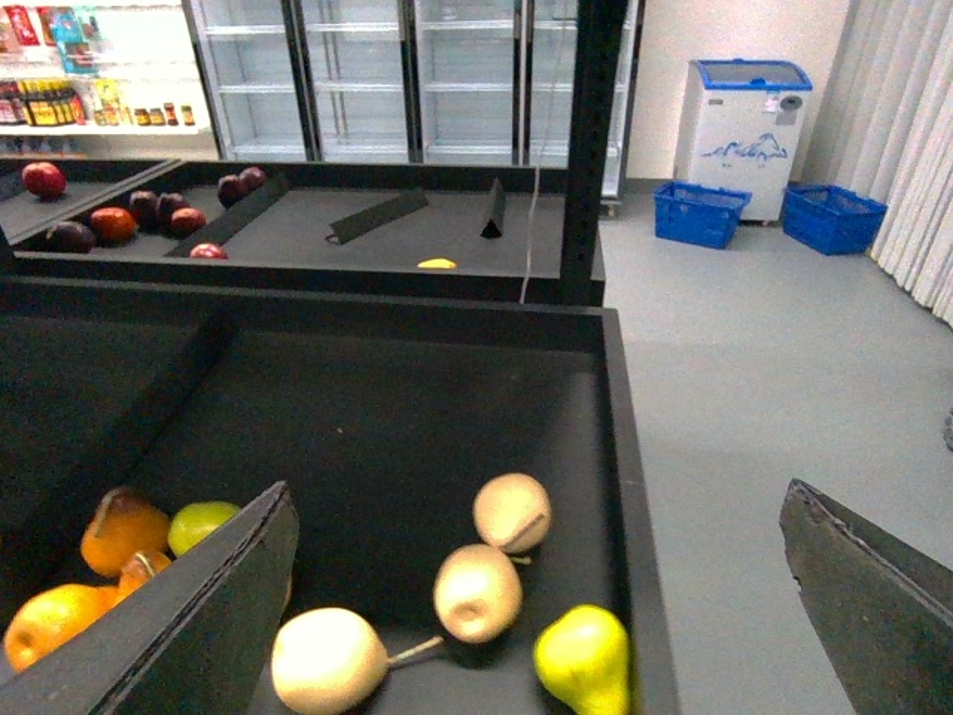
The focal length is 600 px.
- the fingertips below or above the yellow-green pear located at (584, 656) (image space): above
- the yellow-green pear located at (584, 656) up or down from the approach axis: down
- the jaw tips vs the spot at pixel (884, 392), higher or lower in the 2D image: lower
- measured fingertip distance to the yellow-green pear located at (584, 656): 15.5 inches
